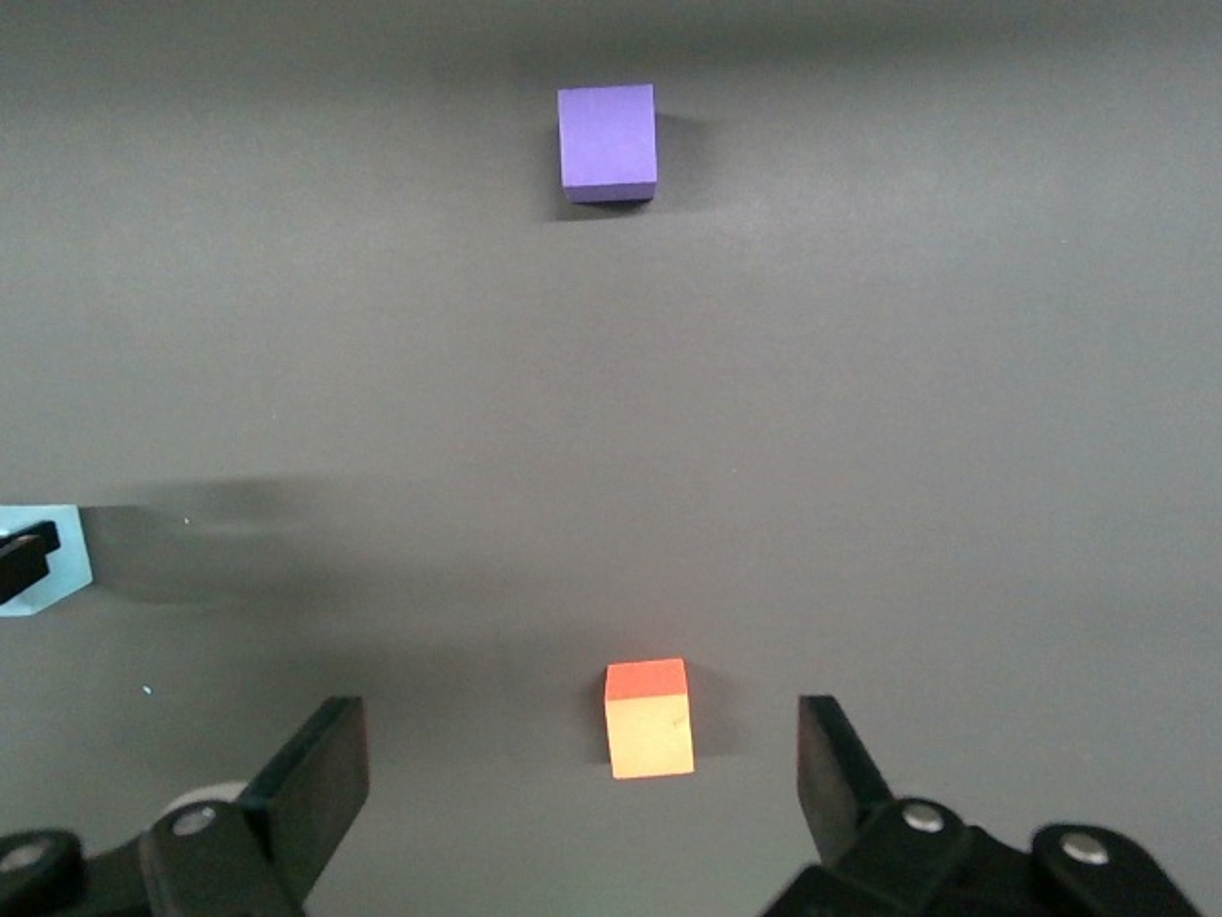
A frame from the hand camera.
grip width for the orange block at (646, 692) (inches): 2
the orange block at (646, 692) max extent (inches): 3
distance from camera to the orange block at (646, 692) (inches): 22
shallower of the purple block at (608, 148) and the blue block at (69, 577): purple block
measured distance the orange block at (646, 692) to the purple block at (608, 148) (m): 0.38
